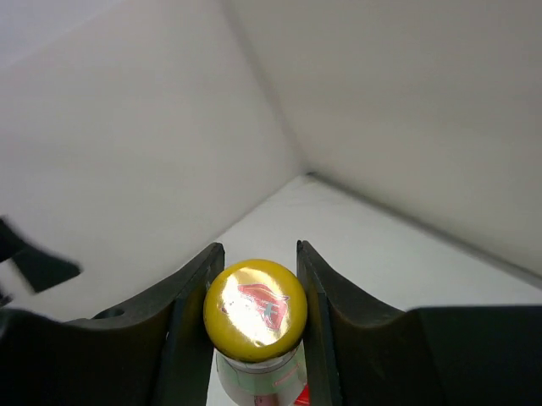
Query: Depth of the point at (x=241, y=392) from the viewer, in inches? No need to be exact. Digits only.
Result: 5
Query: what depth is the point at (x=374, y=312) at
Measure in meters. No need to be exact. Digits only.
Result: 0.07
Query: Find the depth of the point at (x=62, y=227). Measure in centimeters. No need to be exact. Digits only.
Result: 74
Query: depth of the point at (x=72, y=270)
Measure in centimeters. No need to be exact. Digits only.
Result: 39
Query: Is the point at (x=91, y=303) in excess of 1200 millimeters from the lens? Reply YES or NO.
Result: NO
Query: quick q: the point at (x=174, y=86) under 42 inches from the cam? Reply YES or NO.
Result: YES
